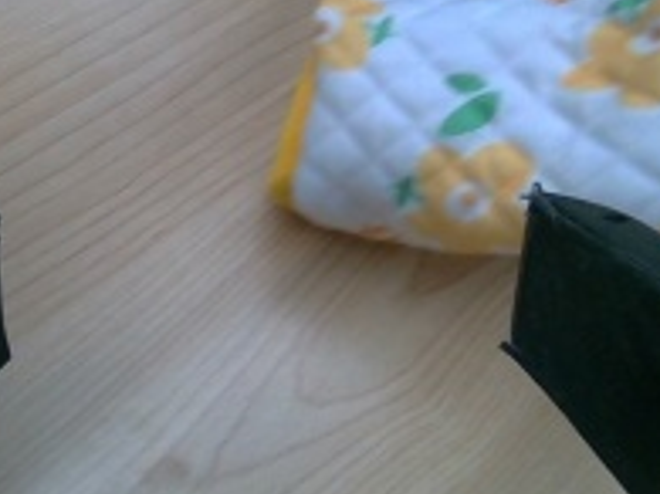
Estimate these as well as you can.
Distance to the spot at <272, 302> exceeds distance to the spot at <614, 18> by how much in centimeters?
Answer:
2.8 centimeters
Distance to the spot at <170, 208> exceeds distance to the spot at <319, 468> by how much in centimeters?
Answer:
2.7 centimeters
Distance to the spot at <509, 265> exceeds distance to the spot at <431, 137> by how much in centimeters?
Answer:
4.8 centimeters
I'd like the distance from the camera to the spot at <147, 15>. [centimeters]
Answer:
23.7 centimeters
